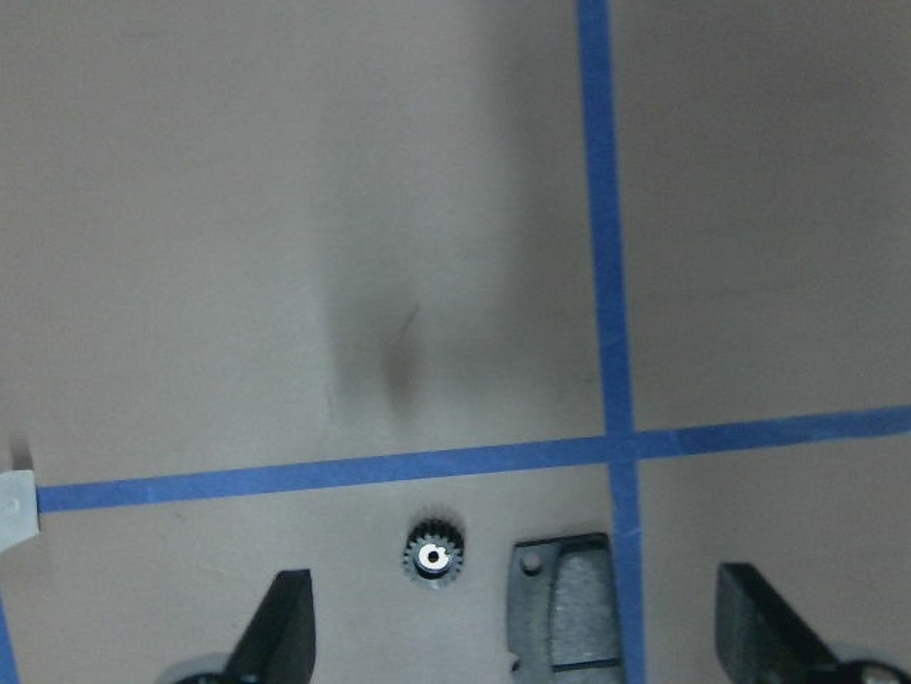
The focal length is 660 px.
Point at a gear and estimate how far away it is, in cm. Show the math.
Position in the image: (434, 549)
Endpoints: (420, 581), (449, 523)
Span in pixels = sqrt((449 - 420)**2 + (581 - 523)**2) = 65 px
Actual span ~ 2.4 cm
Depth = focal length * actual span / span in pixels = 660 * 2.4 / 65 = 24.4 cm
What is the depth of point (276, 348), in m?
0.232
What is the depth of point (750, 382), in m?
0.228
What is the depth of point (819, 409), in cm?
22.8
